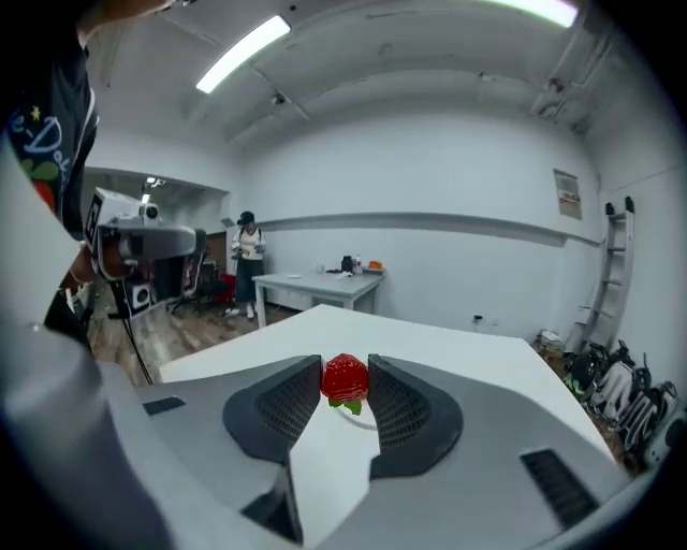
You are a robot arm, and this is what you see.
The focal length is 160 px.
How far into the scene is the spot at pixel (x=458, y=206), counting from the camera?
(A) 2.69 metres
(B) 1.39 metres
=> (B) 1.39 metres
For this image, determine the depth of the tabletop at (x=430, y=344).
(A) 0.43 metres
(B) 0.16 metres
(C) 0.26 metres
=> (A) 0.43 metres
I need to know: is the spot at pixel (x=212, y=202) nearer the camera than the spot at pixel (x=393, y=222) is?
(A) Yes
(B) No
=> (B) No
Give me the range from the camera to the spot at pixel (x=322, y=143).
(A) 1.90 metres
(B) 5.17 metres
(C) 3.14 metres
=> (A) 1.90 metres
In this picture, how far from the camera is the spot at pixel (x=373, y=298)?
(A) 3.23 metres
(B) 1.98 metres
=> (B) 1.98 metres
